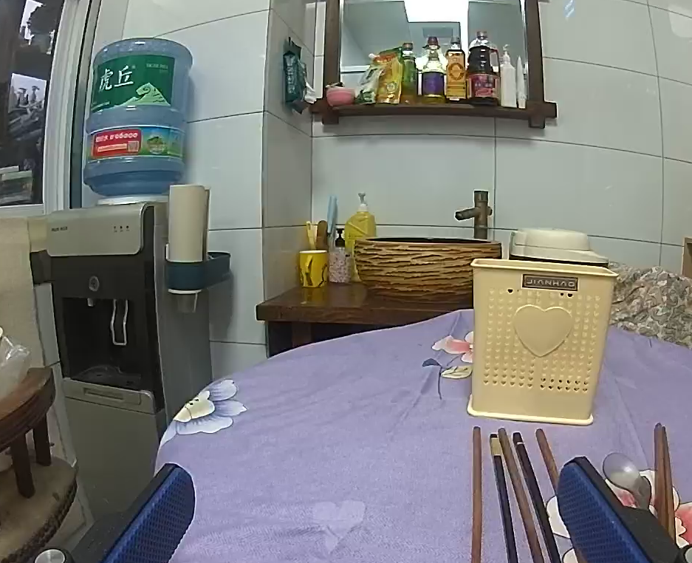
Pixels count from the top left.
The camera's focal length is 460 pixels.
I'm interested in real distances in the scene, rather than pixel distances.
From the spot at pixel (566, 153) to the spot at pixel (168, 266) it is 119.5 cm.
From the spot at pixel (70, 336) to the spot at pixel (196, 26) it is 87.8 cm.
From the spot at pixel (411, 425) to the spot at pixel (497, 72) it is 117.7 cm.
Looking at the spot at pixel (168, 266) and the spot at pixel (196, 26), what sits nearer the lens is the spot at pixel (168, 266).
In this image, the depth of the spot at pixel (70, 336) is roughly 95.6 cm.
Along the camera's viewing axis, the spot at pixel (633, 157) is 123.1 cm out.
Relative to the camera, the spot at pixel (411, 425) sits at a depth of 41.1 cm.
